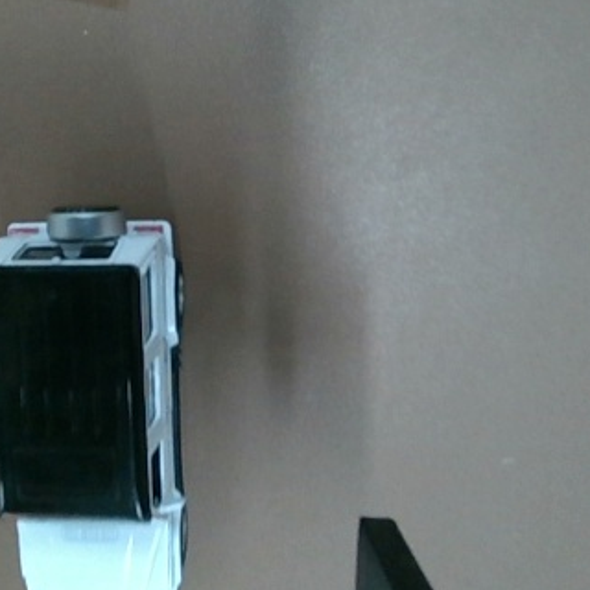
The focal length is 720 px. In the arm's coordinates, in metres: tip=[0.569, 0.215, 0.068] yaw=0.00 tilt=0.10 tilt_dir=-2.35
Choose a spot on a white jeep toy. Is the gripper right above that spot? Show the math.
White jeep toy: at (82, 419)
Where the gripper would land: (173, 450)
Error right in the image ~ -0.023 m
Error up in the image ~ 0.017 m
Image right, in the arm's axes = (cos(yaw), sin(yaw)) = (cos(0.00), sin(0.00)) = (1.000, 0.000)
Image up, in the arm's axes = (-sin(yaw), cos(yaw)) = (0.000, 1.000)
Move = error right * image right + error up * image up = -0.023 * (1.000, 0.000) + 0.017 * (0.000, 1.000) = (-0.023, 0.017) m
New position = tip + move = (0.569, 0.215) + (-0.023, 0.017) = (0.546, 0.232) m
Distance to move = sqrt((-0.023)**2 + 0.017**2) = 0.029 m
Lined up (within 0.02 m)? 0.029 >= 0.02, so no
